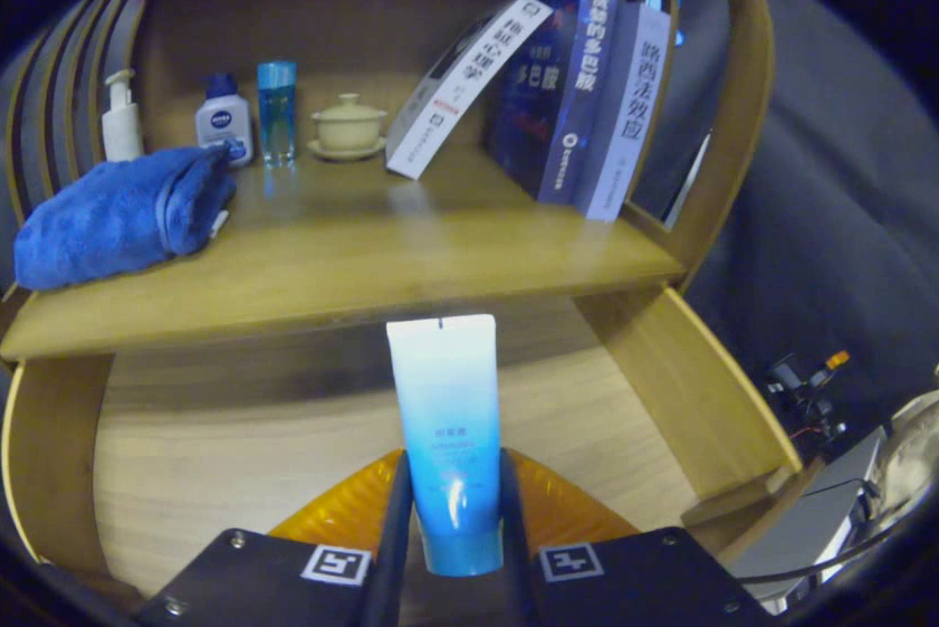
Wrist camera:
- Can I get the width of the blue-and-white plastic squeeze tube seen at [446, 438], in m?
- 0.033 m.
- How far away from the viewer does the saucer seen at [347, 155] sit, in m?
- 0.325 m.
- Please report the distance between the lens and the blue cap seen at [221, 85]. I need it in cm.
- 23.8 cm.
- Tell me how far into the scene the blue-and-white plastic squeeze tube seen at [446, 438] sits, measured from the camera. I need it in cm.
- 12.1 cm.
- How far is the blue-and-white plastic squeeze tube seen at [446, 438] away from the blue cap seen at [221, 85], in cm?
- 42.3 cm.
